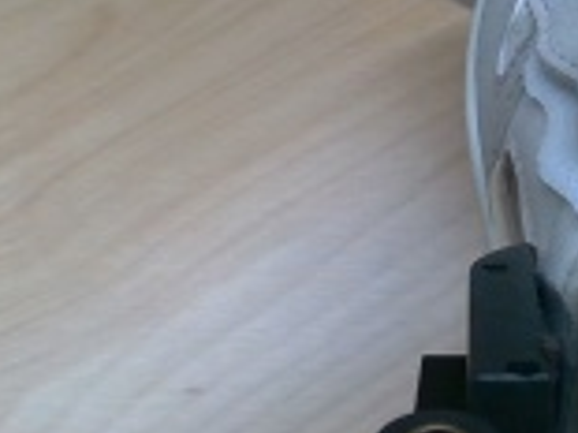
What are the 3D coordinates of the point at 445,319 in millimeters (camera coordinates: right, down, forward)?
(38, 25, 195)

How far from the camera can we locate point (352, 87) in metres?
0.228

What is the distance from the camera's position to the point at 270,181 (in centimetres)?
22.0

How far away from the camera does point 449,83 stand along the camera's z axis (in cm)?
22.2

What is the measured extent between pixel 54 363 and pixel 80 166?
0.054 metres

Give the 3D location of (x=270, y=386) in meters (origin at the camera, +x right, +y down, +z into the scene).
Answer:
(-0.004, 0.040, 0.197)

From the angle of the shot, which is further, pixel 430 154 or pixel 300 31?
pixel 300 31

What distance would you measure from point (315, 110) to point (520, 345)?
154mm

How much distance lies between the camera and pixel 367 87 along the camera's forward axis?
227 mm

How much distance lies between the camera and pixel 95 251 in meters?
0.222

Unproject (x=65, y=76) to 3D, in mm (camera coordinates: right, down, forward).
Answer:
(-60, -38, 248)

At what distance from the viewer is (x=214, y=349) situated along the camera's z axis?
20.4cm

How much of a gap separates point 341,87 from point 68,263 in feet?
0.274

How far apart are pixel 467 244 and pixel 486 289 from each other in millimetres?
113

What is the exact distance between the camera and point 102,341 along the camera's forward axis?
211mm

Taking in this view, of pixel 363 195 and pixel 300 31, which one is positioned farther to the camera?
pixel 300 31

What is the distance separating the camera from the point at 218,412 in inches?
7.77

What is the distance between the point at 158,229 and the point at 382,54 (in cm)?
7.7

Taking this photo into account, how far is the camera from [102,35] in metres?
0.251

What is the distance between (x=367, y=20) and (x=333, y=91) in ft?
0.082

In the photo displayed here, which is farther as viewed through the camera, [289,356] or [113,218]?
[113,218]
